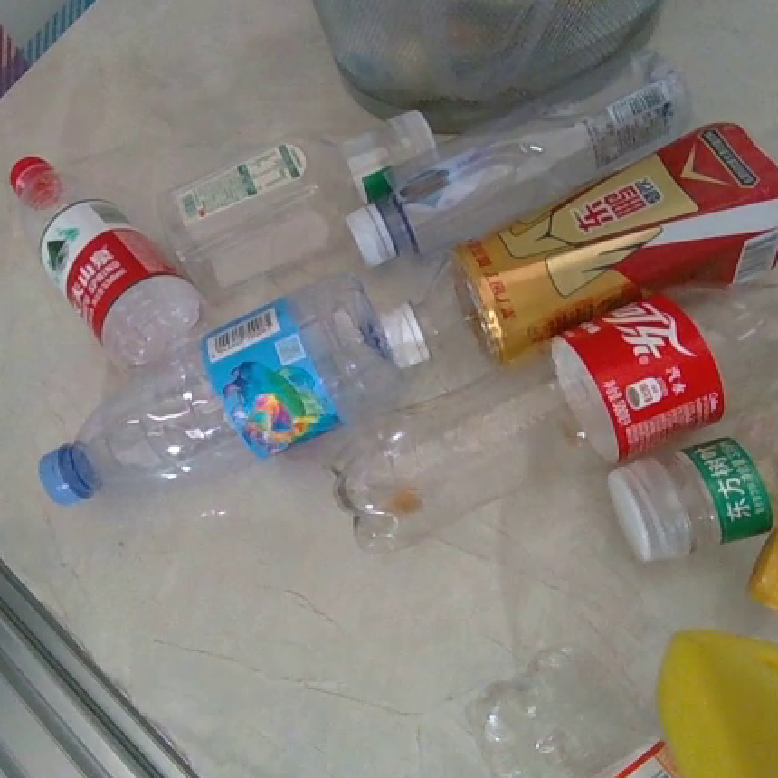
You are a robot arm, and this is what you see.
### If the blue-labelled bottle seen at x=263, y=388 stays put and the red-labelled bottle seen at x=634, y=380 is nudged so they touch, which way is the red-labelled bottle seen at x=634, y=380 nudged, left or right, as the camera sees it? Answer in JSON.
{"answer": "left"}

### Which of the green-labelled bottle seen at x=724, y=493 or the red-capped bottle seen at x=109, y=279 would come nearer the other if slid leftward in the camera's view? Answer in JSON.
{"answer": "the green-labelled bottle"}

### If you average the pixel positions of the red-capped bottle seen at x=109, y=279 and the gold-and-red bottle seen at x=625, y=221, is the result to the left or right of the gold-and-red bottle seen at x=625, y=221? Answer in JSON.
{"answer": "left"}

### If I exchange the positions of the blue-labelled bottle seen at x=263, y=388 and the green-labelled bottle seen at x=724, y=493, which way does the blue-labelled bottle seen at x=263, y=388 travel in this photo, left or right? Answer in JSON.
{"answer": "right"}

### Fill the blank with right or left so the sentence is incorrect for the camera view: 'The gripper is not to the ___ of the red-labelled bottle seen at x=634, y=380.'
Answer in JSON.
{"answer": "left"}

